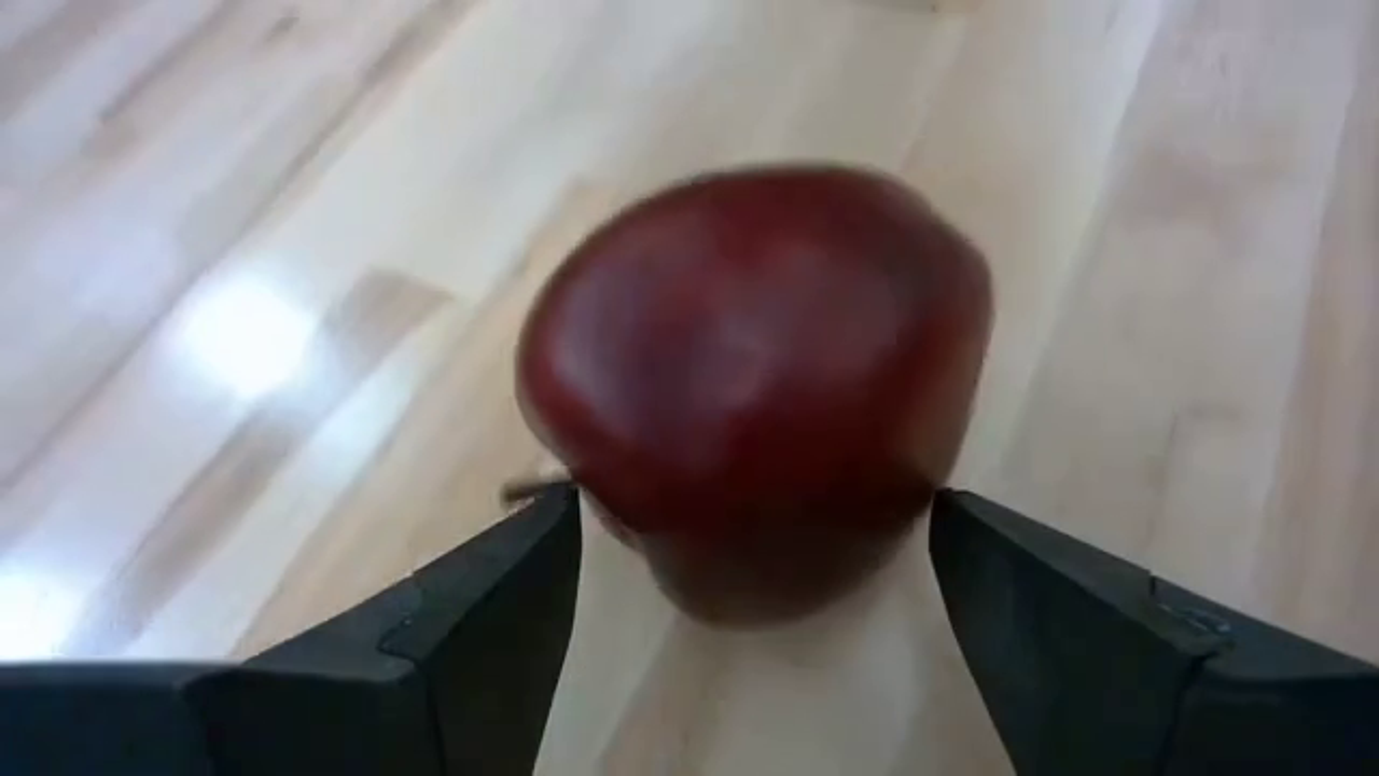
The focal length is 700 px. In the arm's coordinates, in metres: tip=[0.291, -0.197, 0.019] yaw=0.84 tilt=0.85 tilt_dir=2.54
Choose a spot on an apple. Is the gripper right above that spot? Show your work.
Apple: pixel (759, 326)
Going straight down, the gripper lands at: (760, 516)
Offset right in the image ~ 0.002 m
Offset up in the image ~ 0.015 m
Image right, in the arm's axes = (cos(yaw), sin(yaw)) = (cos(0.84), sin(0.84)) = (0.667, 0.745)
Image up, in the arm's axes = (-sin(yaw), cos(yaw)) = (-0.745, 0.667)
Move = offset right * image right + offset up * image up = 0.002 * (0.667, 0.745) + 0.015 * (-0.745, 0.667) = (-0.010, 0.011) m
Goal = tip + move = (0.291, -0.197) + (-0.010, 0.011) = (0.281, -0.186) m
Length of the move = sqrt((-0.010)**2 + 0.011**2) = 0.015 m
Lined up (within 0.02 m)? 0.015 < 0.02, so yes
